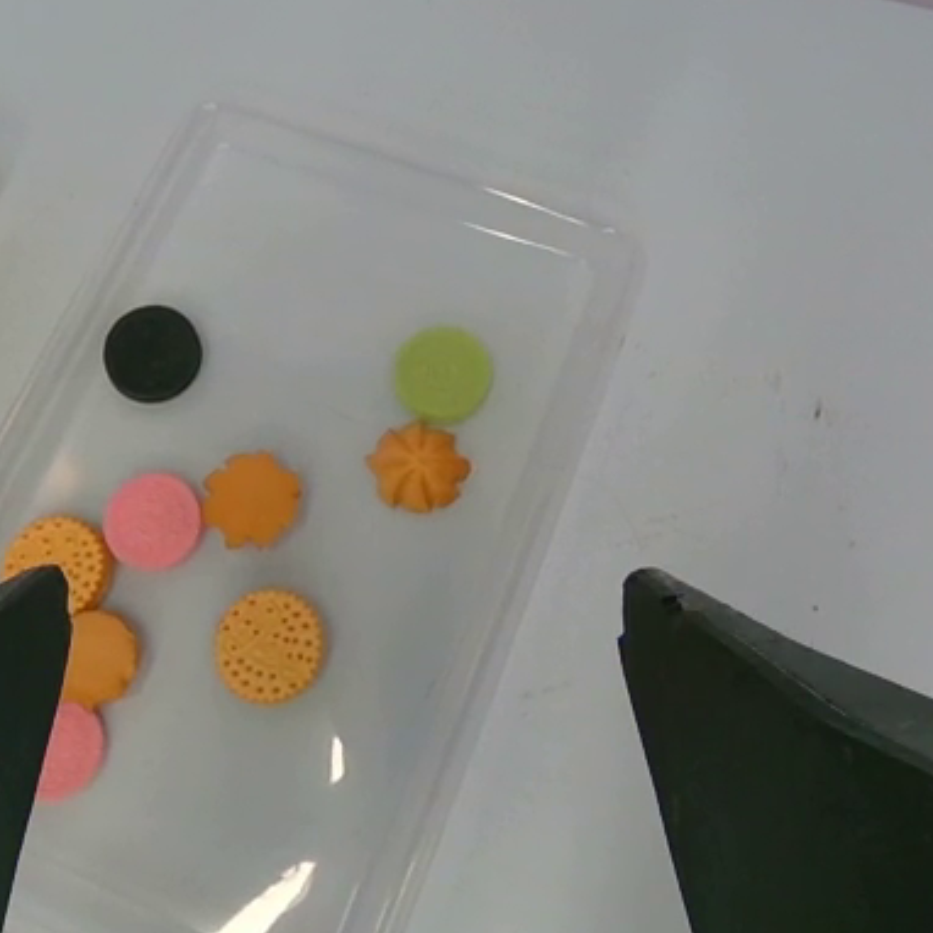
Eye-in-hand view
If the black cookie gets towed away from the middle of the image, which side goes first, right or left?

left

Suppose the black cookie moved straight down the image without any sideways drift. Would it end up in the right half of the frame?

no

